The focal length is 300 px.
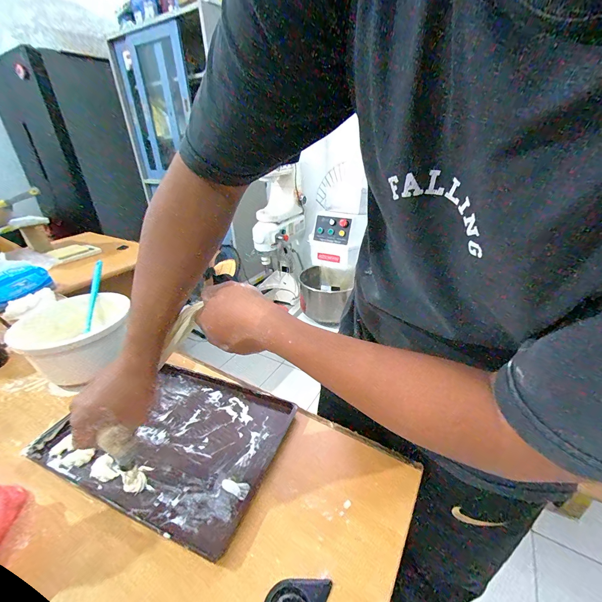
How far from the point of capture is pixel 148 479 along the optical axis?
1.408 feet

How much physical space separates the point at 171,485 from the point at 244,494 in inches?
4.29

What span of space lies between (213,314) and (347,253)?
123.7cm

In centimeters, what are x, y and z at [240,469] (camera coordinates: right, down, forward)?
(-9.0, 25.1, 43.9)

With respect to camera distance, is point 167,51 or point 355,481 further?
point 167,51

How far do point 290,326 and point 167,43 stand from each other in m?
2.506

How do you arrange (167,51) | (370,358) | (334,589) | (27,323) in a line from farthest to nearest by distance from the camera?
(167,51)
(27,323)
(334,589)
(370,358)

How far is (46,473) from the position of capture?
44.7cm

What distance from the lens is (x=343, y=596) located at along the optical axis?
31.9cm

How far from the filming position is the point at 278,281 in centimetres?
209.7

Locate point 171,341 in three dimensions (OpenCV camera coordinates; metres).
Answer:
(-0.167, 0.052, 0.379)

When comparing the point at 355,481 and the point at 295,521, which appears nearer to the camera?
the point at 295,521

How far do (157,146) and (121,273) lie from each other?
4.811 feet

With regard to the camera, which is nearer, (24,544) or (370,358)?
(370,358)

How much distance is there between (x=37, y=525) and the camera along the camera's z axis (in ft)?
1.290

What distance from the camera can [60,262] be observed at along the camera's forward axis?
1176 mm

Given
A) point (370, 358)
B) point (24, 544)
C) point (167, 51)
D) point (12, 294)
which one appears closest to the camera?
point (370, 358)

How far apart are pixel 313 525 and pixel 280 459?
0.098m

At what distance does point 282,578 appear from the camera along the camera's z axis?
336 mm

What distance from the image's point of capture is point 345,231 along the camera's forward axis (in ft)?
4.880

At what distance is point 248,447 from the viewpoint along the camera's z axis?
47.1 cm

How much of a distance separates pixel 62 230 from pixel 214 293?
1703mm

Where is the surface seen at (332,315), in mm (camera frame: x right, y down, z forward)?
(168, 81, 1602)
